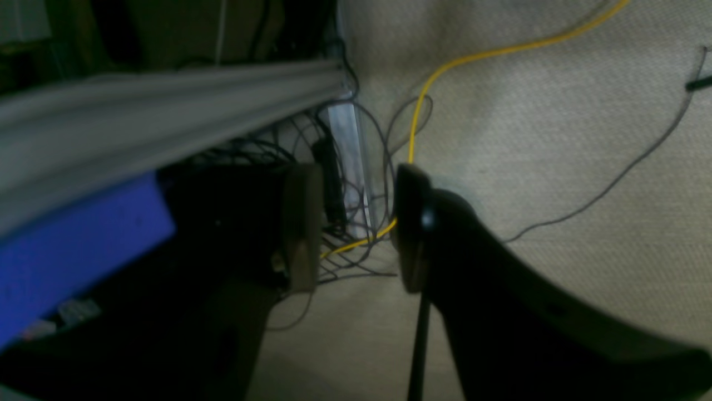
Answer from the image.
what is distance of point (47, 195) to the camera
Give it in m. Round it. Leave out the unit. 0.15
